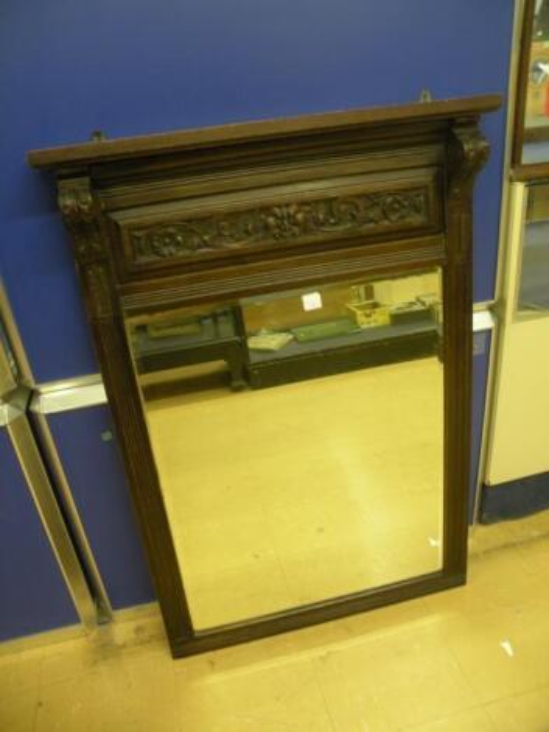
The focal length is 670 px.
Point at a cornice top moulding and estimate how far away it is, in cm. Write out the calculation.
Position in the image: (260, 131)
Endpoints: (27, 159), (498, 103)
Apparent size = sqrt((498 - 27)^2 + (159 - 103)^2) = 474 px
Real size ≈ 83.5 cm
Depth = focal length * real size / apparent size = 670 * 83.5 / 474 = 118.0 cm
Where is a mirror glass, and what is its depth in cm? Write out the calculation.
Position in the image: (297, 441)
Endpoints: (254, 615), (338, 282)
Apparent size = sqrt((338 - 254)^2 + (615 - 282)^2) = 343 px
Real size ≈ 83.9 cm
Depth = focal length * real size / apparent size = 670 * 83.9 / 343 = 163.9 cm
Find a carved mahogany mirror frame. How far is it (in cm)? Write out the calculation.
Position in the image: (276, 246)
Endpoints: (201, 648), (304, 120)
Apparent size = sqrt((304 - 201)^2 + (648 - 120)^2) = 538 px
Real size ≈ 103.8 cm
Depth = focal length * real size / apparent size = 670 * 103.8 / 538 = 129.3 cm
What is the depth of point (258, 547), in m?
1.745
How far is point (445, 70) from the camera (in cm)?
131.1
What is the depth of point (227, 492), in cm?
165.9
